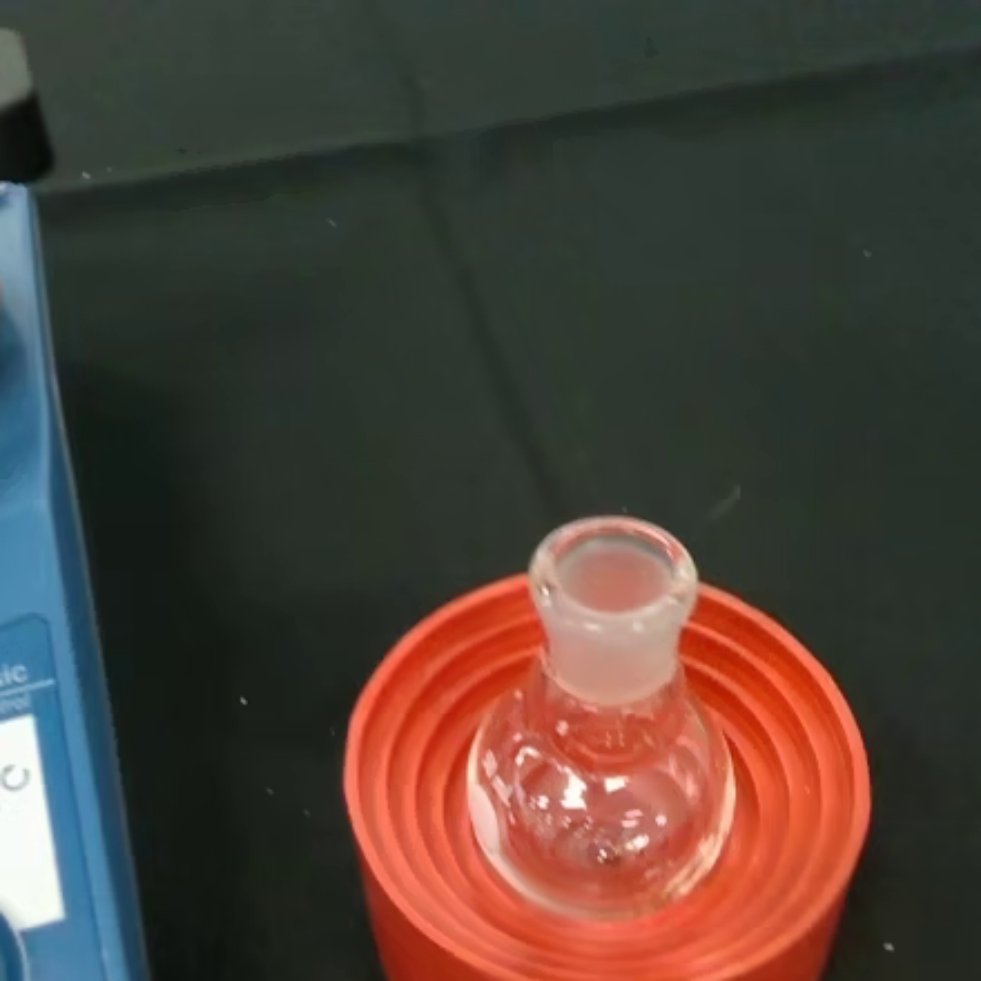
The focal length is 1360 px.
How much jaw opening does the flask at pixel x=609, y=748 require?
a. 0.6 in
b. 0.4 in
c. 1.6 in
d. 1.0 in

c

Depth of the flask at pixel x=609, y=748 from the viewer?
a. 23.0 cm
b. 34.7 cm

a

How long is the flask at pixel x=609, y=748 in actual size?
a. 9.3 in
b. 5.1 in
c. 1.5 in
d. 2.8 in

d

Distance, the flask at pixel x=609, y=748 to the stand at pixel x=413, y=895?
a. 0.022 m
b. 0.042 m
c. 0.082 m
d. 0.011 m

b

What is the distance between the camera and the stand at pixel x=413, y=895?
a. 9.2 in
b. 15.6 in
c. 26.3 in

a

